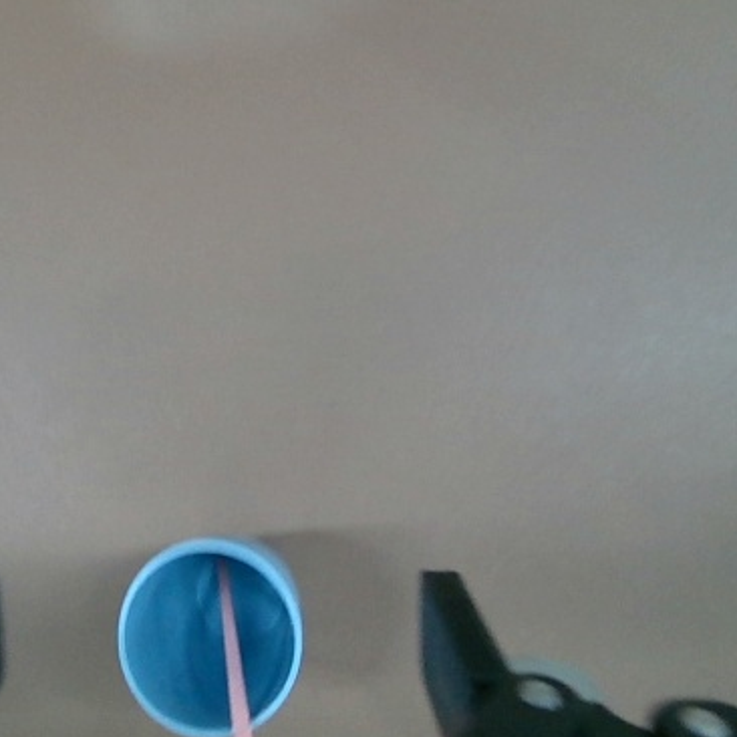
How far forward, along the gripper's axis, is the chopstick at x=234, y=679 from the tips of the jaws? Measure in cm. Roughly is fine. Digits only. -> 16
